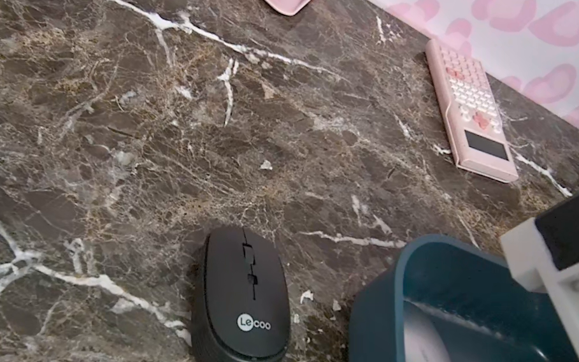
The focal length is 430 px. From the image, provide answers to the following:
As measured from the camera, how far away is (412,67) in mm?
523

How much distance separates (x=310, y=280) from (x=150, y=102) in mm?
168

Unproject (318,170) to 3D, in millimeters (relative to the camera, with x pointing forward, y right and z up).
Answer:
(365, 21, 6)

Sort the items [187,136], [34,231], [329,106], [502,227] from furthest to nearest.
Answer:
[502,227]
[329,106]
[187,136]
[34,231]

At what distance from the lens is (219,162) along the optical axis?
1.045 feet

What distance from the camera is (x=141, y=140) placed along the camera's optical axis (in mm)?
293

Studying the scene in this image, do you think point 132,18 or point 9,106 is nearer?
point 9,106

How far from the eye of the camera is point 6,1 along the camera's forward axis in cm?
29.6

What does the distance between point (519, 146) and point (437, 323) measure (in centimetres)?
30.7

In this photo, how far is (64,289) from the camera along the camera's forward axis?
0.716ft

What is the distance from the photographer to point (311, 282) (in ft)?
1.000

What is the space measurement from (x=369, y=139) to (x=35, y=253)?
299mm

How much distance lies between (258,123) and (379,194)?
121 millimetres

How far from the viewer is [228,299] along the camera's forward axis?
23.4 centimetres

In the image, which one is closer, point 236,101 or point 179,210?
point 179,210

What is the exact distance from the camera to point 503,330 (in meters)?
0.350

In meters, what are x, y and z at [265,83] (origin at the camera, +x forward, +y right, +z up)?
(0.387, -0.024, 0.076)

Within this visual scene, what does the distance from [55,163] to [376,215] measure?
25.0 cm

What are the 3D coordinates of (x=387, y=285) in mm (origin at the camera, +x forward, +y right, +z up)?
(256, 56, -59)

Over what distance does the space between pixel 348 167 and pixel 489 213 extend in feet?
0.551

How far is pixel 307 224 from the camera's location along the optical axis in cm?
33.0

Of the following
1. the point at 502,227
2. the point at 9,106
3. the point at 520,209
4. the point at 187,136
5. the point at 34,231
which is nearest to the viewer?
the point at 34,231
